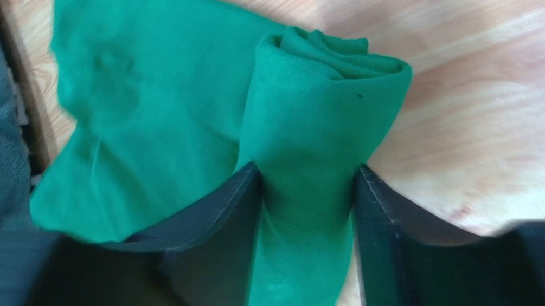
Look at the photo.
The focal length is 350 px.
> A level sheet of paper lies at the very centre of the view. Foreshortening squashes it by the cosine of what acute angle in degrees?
About 36°.
